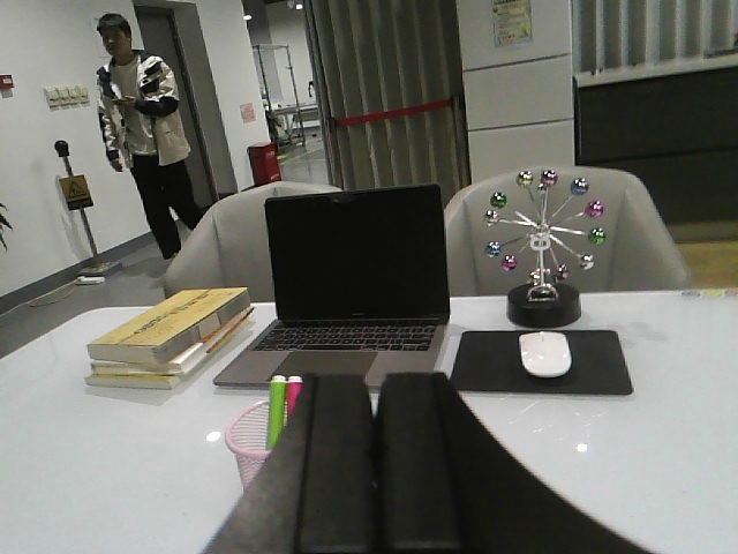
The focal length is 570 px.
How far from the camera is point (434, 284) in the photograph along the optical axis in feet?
2.881

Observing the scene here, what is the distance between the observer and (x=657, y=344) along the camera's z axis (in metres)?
0.729

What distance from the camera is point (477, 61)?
10.247 ft

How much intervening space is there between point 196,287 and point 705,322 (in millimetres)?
1017

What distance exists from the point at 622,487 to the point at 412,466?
50.0 cm

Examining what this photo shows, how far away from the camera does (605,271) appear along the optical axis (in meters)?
1.014

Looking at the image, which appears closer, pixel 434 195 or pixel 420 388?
pixel 420 388

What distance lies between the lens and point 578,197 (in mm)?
1049

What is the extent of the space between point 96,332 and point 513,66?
2.663 meters

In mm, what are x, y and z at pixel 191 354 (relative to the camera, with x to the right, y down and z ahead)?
(-252, 132, 829)

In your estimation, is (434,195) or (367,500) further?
(434,195)

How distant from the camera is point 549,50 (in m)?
2.979

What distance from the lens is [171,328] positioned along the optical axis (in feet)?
2.767

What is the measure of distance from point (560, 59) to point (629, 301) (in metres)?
2.477

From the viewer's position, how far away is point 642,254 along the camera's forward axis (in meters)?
0.954

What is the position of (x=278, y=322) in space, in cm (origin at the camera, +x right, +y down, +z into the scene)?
(-14.7, 9.9, 95.5)

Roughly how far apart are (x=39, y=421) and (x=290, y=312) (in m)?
0.387

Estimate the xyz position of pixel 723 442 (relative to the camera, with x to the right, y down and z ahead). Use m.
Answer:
(0.339, 0.169, 0.542)

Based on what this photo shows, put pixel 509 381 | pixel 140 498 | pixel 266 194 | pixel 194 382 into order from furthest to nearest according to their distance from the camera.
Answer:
pixel 266 194
pixel 194 382
pixel 509 381
pixel 140 498

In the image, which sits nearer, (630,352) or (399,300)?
(630,352)

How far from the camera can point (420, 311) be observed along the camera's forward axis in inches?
35.13

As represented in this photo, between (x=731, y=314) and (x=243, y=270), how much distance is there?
98.8 centimetres

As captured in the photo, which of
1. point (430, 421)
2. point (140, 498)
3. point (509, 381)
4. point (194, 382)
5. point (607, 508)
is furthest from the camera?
point (194, 382)
